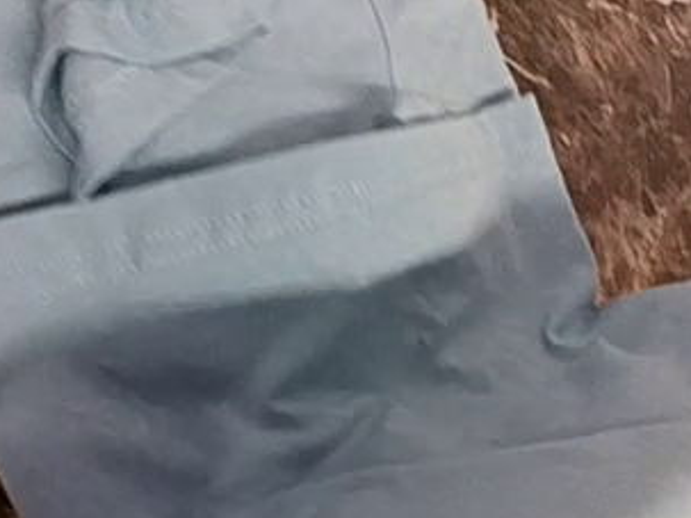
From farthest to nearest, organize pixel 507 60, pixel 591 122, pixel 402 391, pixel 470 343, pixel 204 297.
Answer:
pixel 591 122, pixel 507 60, pixel 470 343, pixel 402 391, pixel 204 297

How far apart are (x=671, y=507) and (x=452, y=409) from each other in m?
0.087

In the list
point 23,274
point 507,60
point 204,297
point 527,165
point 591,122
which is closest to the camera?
point 23,274

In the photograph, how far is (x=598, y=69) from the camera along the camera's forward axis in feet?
1.335

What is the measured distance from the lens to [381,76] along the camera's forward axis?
270 millimetres

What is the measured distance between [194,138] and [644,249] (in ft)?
0.876

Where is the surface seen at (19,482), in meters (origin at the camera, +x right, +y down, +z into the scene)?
(-0.073, 0.048, 0.158)

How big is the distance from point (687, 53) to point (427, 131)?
0.343m

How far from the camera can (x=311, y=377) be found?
0.207 metres

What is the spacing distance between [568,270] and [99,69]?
19.0cm

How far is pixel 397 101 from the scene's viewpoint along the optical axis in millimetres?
271

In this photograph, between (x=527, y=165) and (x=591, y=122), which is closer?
(x=527, y=165)

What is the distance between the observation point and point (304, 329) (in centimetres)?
21.1

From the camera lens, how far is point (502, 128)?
0.299 metres

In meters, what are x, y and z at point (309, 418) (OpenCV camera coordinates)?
(-0.009, 0.041, 0.197)

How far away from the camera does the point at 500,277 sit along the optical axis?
27.4 centimetres

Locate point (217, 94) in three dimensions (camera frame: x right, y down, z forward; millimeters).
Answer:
(-37, -48, 222)

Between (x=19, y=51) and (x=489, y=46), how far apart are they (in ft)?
0.645

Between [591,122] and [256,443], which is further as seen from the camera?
[591,122]

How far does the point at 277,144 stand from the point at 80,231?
0.234ft

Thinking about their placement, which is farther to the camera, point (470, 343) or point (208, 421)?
point (470, 343)

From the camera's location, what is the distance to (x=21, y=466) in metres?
0.159

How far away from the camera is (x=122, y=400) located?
17.7 cm
